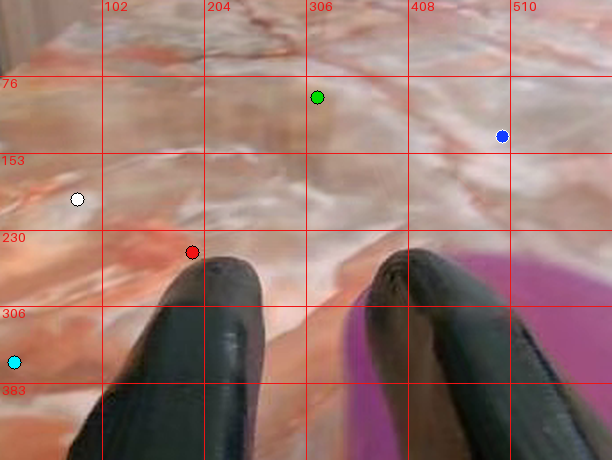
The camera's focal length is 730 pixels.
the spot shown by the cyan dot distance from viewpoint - 261 mm
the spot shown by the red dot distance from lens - 327 mm
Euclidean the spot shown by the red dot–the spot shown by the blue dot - 229 mm
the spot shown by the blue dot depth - 460 mm
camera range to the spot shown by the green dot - 506 mm
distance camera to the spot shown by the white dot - 366 mm
